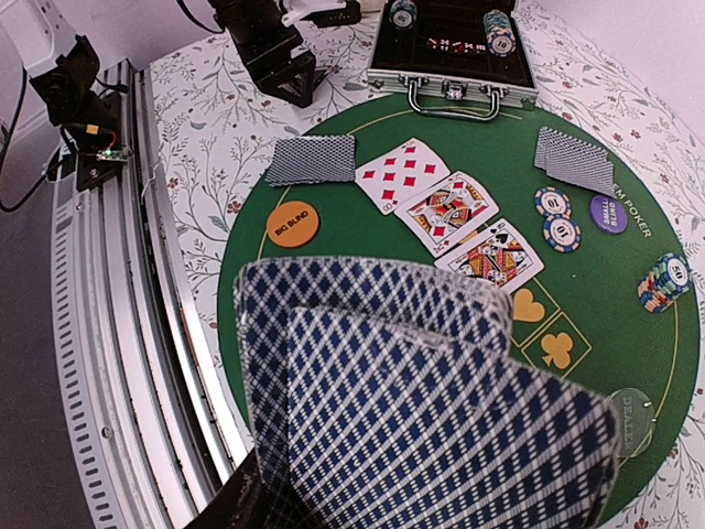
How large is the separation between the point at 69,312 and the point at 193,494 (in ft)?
0.75

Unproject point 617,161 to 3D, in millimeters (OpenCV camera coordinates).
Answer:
(312, -119, 359)

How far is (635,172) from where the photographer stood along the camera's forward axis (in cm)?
35.4

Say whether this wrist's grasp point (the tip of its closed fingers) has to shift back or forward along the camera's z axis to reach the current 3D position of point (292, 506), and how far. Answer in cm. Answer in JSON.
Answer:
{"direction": "back", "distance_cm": 2.1}

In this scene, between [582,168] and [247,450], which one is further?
[582,168]

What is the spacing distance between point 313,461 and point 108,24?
2.384ft

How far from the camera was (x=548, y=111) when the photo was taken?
0.40 m

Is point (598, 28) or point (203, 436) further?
point (598, 28)

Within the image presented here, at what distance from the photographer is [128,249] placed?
0.35 metres

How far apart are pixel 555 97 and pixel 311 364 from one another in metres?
0.50

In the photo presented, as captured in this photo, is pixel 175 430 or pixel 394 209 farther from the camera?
pixel 394 209

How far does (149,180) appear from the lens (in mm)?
389

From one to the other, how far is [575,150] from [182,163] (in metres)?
0.45

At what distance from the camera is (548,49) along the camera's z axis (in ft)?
1.53

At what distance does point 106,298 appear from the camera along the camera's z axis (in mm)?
321

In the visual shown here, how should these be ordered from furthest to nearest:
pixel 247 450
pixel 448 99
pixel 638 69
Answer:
pixel 638 69 > pixel 448 99 > pixel 247 450

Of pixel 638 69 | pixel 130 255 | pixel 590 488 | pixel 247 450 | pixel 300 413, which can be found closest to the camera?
pixel 590 488

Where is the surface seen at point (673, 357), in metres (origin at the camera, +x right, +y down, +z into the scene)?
(0.303, 0.091, 0.258)

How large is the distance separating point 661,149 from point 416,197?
14.41 inches

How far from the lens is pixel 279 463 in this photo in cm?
7.2

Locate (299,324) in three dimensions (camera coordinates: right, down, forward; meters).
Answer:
(-0.010, 0.011, 0.067)

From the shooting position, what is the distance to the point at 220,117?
0.42 metres

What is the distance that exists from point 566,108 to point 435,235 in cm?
27.7

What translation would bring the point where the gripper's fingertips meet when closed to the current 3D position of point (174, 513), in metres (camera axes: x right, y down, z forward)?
(-0.147, 0.152, 0.140)

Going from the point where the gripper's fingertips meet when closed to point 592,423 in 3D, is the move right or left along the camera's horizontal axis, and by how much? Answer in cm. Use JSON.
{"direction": "right", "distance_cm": 3.0}

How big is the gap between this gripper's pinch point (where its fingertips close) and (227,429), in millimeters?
219

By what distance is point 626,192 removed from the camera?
0.34 metres
